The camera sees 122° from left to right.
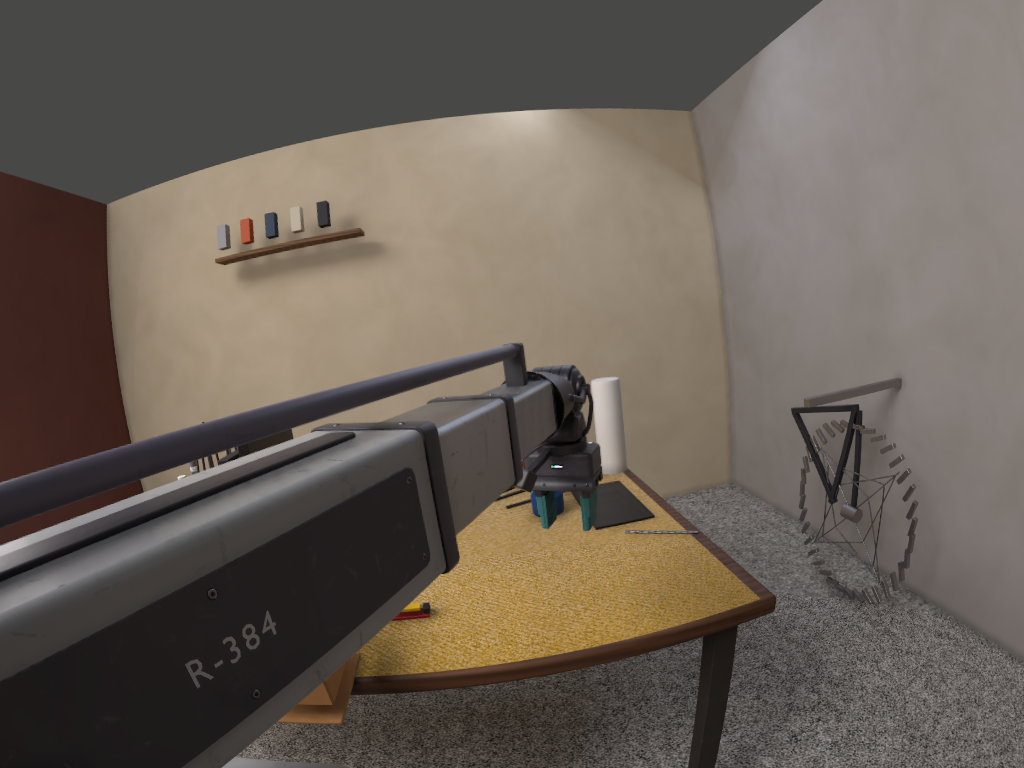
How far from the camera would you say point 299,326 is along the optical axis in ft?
8.651

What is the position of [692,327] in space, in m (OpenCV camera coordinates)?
(1.140, -0.357, 2.879)

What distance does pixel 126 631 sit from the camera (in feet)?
0.327

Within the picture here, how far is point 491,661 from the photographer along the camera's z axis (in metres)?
0.699

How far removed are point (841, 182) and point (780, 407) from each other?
4.182ft

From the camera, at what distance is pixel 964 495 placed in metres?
1.161

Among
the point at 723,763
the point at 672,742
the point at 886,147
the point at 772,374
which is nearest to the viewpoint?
the point at 723,763

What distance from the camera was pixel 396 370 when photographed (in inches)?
107.38

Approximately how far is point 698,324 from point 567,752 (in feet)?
8.210

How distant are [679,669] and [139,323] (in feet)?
11.622

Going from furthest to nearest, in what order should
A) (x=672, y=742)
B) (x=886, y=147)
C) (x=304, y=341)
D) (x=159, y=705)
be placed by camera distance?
1. (x=304, y=341)
2. (x=886, y=147)
3. (x=672, y=742)
4. (x=159, y=705)

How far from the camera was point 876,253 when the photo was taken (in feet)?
4.963

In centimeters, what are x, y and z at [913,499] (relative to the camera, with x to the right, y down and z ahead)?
(162.8, 46.8, 143.2)

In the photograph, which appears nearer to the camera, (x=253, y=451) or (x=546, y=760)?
(x=253, y=451)

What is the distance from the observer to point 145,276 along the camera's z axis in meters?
2.474

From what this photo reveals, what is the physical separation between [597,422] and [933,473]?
1.377m

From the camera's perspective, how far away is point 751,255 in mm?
2455

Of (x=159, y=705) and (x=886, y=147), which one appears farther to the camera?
(x=886, y=147)

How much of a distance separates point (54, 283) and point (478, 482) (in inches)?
124.96

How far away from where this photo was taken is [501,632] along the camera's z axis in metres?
0.779

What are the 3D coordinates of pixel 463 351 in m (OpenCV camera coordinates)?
(-0.279, -0.187, 2.754)

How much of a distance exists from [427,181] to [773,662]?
2894 millimetres

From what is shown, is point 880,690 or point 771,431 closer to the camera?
point 880,690
